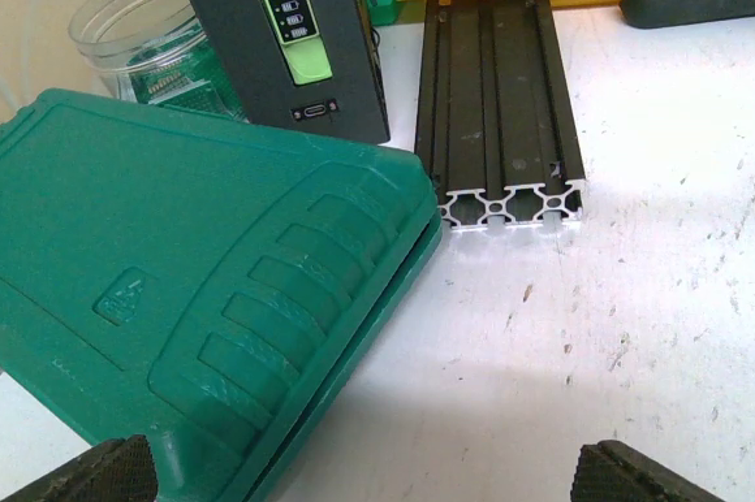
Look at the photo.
### Would the tool's pointing direction hit within 3.1 centimetres of the green case seen at (176, 301)? (Y/N)
N.

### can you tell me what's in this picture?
a green plastic case sits on a scuffed white table beside a black metal rail, with a black box with a light green panel and a clear jar behind it.

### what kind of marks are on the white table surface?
small dark scuffs and scratches

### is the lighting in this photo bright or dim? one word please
bright

